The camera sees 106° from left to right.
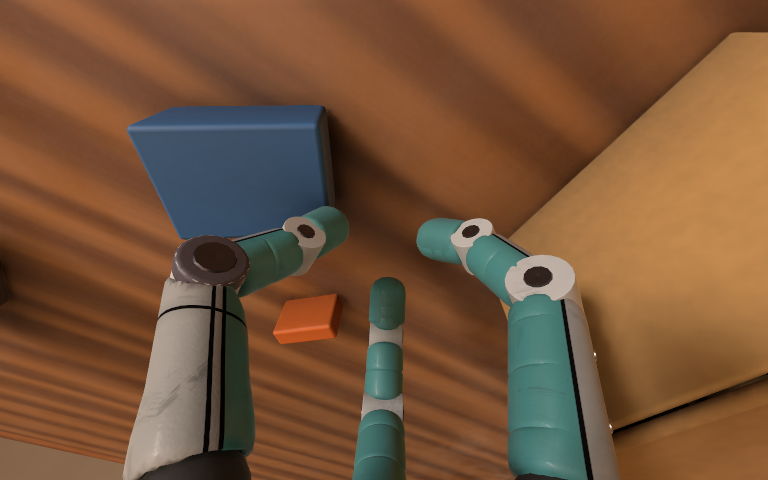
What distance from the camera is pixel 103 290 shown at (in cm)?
19.0

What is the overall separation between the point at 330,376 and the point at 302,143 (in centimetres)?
20.3

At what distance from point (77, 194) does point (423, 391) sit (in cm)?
26.1

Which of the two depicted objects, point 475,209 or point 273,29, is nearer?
point 273,29

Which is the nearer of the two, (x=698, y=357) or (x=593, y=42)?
(x=698, y=357)

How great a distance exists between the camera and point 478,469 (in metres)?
0.34

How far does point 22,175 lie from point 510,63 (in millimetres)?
230

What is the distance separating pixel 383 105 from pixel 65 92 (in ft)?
0.43

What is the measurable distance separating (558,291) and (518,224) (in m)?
0.09

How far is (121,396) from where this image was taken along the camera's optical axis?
0.909 feet

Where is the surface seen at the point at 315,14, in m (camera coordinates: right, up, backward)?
(-0.024, 0.078, -0.101)

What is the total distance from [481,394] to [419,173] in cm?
20.5

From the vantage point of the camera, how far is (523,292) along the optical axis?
2.61 inches

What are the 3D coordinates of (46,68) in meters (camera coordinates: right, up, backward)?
(-0.133, 0.068, -0.115)

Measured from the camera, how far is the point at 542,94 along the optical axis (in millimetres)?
113

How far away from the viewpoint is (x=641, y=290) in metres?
0.09

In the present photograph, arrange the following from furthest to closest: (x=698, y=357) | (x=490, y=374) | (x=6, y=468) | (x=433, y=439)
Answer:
(x=6, y=468)
(x=433, y=439)
(x=490, y=374)
(x=698, y=357)

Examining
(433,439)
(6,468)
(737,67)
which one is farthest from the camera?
(6,468)

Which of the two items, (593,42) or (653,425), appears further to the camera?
(593,42)

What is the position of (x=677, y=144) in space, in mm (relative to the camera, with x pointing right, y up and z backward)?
(97, 32, -97)

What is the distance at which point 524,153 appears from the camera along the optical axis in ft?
0.41

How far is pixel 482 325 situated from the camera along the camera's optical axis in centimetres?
19.3

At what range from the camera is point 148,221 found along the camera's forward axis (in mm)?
156
